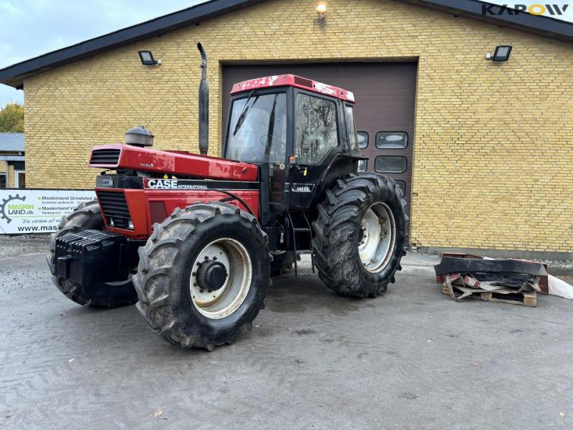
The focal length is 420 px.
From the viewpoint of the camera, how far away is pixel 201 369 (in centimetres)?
333

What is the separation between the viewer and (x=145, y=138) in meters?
4.11

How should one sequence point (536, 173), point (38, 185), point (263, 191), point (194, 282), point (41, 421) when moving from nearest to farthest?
point (41, 421)
point (194, 282)
point (263, 191)
point (536, 173)
point (38, 185)

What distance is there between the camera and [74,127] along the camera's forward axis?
10.7 meters

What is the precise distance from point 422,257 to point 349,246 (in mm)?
4870

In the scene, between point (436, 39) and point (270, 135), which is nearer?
point (270, 135)

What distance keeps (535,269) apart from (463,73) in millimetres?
5579

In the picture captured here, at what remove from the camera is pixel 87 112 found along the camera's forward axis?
10633 millimetres

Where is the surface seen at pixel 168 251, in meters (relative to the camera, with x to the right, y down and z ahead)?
(-0.94, 0.29, 3.34)

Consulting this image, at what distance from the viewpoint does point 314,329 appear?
4.33 metres

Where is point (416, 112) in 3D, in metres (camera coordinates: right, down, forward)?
(3.00, -2.37, 9.68)

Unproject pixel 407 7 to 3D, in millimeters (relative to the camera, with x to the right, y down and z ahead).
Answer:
(2767, -4726, 9555)

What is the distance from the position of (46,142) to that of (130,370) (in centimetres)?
948

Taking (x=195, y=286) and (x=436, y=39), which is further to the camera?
(x=436, y=39)

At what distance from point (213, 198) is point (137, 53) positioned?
7652mm

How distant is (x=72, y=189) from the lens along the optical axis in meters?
10.0

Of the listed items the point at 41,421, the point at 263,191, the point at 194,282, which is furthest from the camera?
the point at 263,191

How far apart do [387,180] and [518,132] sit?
5.12 meters

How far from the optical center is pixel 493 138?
366 inches

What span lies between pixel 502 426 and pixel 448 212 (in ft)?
24.5

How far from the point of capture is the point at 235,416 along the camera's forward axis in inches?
107

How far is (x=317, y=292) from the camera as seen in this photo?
5.82 meters

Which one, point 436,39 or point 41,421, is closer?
point 41,421
